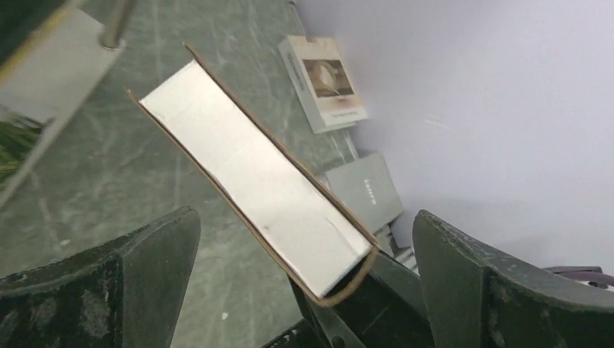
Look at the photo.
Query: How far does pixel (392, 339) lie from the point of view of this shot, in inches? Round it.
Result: 9 inches.
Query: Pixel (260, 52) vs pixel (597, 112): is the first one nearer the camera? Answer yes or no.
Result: No.
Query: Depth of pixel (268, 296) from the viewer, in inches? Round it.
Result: 25 inches.
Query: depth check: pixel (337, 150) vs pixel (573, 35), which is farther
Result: Pixel (337, 150).
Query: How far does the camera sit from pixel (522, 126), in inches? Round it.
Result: 25 inches.
